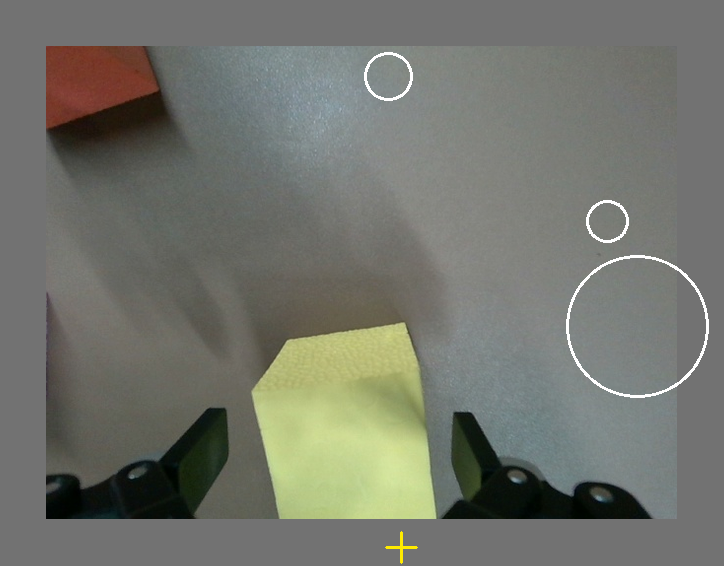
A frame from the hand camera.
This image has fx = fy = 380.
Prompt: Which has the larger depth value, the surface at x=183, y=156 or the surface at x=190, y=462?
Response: the surface at x=183, y=156

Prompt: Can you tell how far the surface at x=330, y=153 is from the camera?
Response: 17.9 cm

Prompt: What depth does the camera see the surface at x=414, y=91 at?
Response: 17.4 cm

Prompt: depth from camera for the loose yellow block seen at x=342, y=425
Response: 13.3 cm

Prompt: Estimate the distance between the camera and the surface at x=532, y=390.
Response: 19.5 cm

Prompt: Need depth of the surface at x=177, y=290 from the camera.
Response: 19.1 cm

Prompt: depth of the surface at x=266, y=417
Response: 13.3 cm

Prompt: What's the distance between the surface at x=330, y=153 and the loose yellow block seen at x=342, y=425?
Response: 12.0 cm

